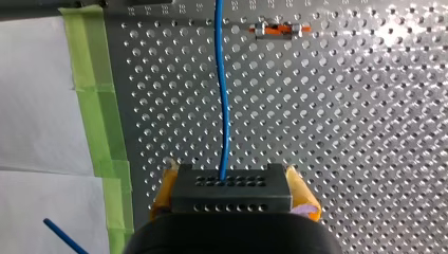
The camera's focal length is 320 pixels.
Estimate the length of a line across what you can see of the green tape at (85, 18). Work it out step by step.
Physical span ≈ 5.0 cm
Opposite edges: (85, 131), (121, 124)
Span in pixels = √((121 - 85)² + (131 - 124)²) = 37 px
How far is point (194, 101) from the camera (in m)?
0.396
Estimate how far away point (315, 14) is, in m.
0.353
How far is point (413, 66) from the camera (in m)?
0.361
